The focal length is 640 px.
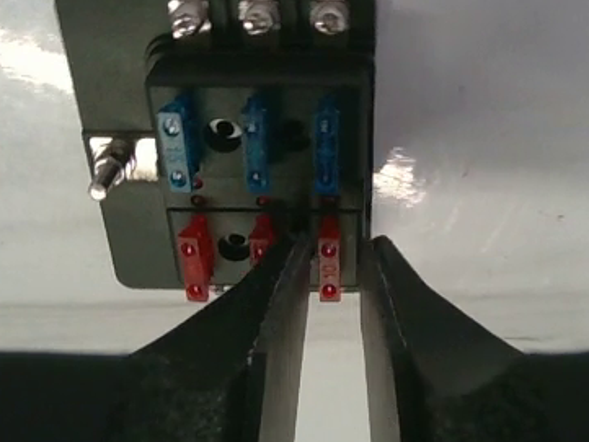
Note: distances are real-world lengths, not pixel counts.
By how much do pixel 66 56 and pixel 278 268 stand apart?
75 millimetres

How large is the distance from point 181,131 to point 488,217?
84 mm

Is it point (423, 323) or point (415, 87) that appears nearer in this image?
point (423, 323)

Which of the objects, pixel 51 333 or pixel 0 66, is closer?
pixel 0 66

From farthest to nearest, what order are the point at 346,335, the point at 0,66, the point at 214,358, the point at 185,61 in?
the point at 346,335
the point at 0,66
the point at 185,61
the point at 214,358

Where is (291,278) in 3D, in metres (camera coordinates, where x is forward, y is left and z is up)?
(0.114, 0.000, -0.010)

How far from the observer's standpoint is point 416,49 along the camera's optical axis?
5.61 inches

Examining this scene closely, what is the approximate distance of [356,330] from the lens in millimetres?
196

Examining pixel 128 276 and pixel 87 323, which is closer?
pixel 128 276

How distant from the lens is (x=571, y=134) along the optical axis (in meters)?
0.151

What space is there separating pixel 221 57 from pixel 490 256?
0.302 feet

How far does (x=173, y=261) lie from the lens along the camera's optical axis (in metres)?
0.170

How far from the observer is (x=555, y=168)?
0.157 m

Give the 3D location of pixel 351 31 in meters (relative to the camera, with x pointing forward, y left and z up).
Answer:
(0.136, -0.012, 0.041)

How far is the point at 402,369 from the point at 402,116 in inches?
3.59

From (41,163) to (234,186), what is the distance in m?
0.059

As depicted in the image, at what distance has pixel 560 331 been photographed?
0.189 m

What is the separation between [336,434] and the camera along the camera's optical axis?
0.226 meters

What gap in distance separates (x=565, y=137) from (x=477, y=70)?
0.096 ft

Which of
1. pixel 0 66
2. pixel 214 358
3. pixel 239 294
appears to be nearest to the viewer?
pixel 214 358

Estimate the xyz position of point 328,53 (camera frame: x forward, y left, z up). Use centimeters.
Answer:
(13.5, -0.7, 3.6)

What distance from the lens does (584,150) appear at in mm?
153

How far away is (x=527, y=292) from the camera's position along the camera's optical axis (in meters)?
0.181
